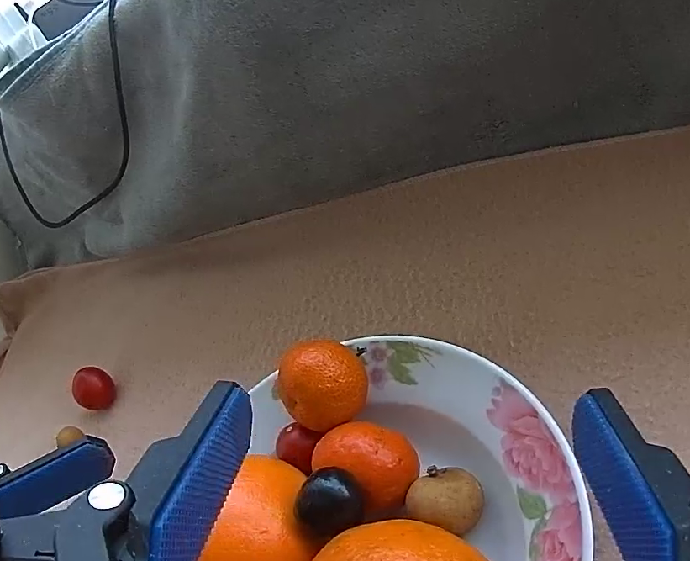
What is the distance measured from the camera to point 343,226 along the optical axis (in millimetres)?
319

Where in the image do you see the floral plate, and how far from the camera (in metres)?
[560,475], 0.149 metres

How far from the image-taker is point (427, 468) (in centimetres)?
19.8

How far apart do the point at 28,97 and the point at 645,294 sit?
0.392 metres

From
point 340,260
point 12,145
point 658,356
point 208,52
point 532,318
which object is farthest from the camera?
point 12,145

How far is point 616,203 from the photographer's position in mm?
225

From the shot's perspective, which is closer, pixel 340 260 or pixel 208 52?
pixel 208 52

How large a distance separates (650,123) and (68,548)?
0.940 feet

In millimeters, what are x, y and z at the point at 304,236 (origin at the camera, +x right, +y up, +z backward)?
(-26, 28, -334)

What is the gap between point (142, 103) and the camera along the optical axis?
0.970ft

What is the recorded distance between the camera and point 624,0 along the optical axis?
17.7cm

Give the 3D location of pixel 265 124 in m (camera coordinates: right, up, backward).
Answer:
(-0.044, 0.083, -0.269)

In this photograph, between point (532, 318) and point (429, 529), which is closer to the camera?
point (429, 529)

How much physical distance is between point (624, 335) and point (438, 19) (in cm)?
16.0

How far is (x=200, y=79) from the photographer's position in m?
0.256

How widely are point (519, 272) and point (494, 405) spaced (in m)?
0.080

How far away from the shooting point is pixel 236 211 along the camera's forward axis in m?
0.337

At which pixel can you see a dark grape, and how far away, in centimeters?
[329,502], 16.1 centimeters

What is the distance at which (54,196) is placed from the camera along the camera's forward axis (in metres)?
0.397

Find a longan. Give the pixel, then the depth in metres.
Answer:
(445, 500), 0.164 metres
